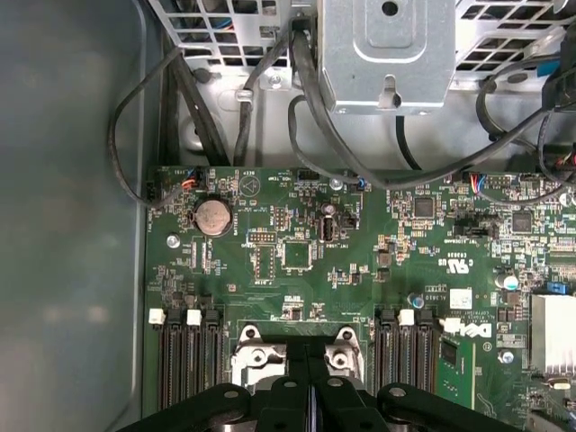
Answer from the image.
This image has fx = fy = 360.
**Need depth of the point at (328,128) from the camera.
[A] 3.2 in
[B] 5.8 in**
[B] 5.8 in

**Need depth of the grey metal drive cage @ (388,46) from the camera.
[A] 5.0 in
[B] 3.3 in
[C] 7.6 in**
[A] 5.0 in

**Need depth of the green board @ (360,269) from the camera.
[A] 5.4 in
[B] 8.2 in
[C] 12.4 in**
[B] 8.2 in

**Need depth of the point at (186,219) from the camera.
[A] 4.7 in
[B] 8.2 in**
[B] 8.2 in

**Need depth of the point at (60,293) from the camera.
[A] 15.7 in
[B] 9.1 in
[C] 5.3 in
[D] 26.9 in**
[C] 5.3 in

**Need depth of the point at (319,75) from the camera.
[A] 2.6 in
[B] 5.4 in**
[B] 5.4 in

